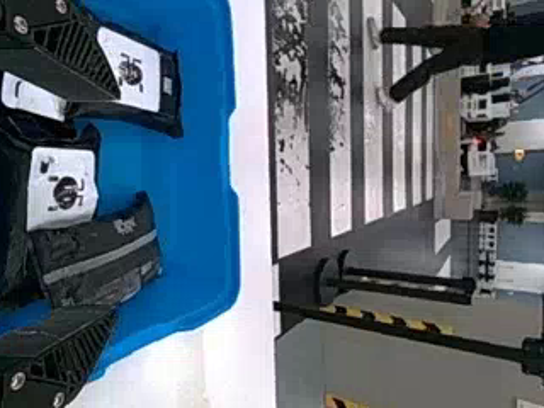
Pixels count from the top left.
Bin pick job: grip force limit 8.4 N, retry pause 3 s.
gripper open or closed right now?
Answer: It's open, with the two black fingers spread well apart.
From the camera's point of view, is the white label located at [65, 192] more than 10 cm away? Reply YES or NO.
Answer: YES
The spot located at [31, 97] and the spot at [225, 63]: how much farther off is the second one?
Answer: 12.1 cm
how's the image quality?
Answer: Bright but soft, with blown-out whites.
What distance is the spot at [124, 298] from the camera at?
Answer: 30.1 cm
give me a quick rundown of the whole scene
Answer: A blue bin holds several black packages, some with white labels, with black gripper fingers over it. Beyond the bin is a striped crosswalk with a person's legs on it and some dark posts, one with yellow and black stripes. The view is turned sideways.
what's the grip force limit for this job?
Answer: The grip force limit is 8.4 N.
Tell me how far into the scene the spot at [352, 186] sits, measured from the camera.
Answer: 302.7 cm
